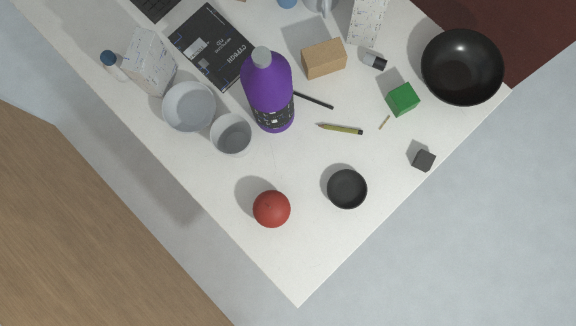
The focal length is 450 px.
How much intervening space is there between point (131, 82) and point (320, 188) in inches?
19.15

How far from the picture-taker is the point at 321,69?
962 mm

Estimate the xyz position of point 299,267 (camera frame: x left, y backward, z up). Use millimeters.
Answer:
(-24, -929, -215)

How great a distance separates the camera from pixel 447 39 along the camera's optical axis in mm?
976

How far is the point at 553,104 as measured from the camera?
163.4 centimetres

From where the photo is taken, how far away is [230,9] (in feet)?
3.409

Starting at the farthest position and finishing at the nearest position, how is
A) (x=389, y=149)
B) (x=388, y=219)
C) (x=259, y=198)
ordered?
(x=388, y=219), (x=389, y=149), (x=259, y=198)

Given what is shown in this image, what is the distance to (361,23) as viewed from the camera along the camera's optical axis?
2.992ft

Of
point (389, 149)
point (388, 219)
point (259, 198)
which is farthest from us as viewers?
point (388, 219)

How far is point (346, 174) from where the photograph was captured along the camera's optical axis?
0.949m

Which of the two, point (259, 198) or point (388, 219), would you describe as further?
point (388, 219)

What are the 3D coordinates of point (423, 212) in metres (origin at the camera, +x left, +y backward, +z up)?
(-0.475, -1.582, -0.173)

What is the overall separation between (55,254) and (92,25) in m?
0.523

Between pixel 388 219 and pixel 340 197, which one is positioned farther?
pixel 388 219

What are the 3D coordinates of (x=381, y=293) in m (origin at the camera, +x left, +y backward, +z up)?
(-0.318, -1.537, -0.445)

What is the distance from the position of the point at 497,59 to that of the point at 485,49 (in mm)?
35

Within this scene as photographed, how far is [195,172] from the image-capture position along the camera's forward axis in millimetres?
973

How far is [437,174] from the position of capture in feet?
5.261

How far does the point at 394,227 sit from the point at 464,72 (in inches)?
28.55

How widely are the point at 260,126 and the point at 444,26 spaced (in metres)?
0.590

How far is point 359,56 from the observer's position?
39.65 inches

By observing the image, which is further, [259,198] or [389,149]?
[389,149]

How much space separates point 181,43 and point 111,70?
163mm
